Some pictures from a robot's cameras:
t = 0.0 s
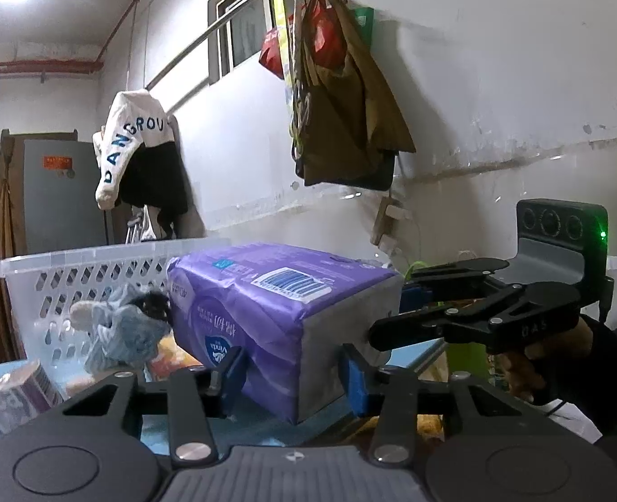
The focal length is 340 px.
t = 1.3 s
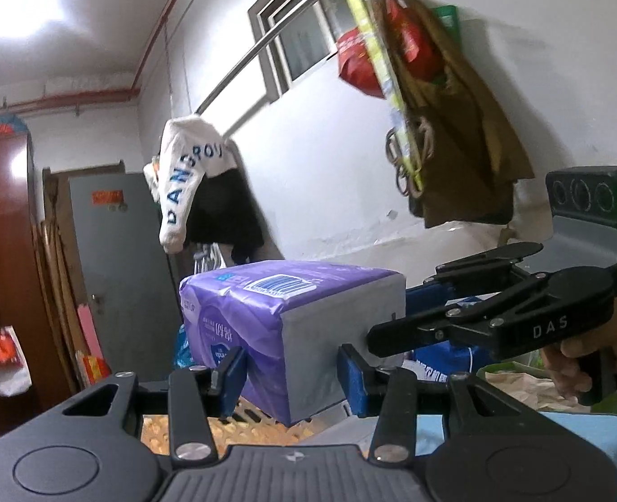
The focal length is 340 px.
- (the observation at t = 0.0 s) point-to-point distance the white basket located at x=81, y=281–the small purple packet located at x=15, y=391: 0.17 metres.
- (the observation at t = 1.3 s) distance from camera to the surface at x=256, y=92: 1.41 metres.
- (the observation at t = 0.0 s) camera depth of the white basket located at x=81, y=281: 0.28 metres.
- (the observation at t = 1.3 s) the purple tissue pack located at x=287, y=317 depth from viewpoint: 0.15 metres.
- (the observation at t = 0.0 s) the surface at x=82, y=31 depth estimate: 2.12 metres.
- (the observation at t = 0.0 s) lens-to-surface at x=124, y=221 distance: 2.44 metres.
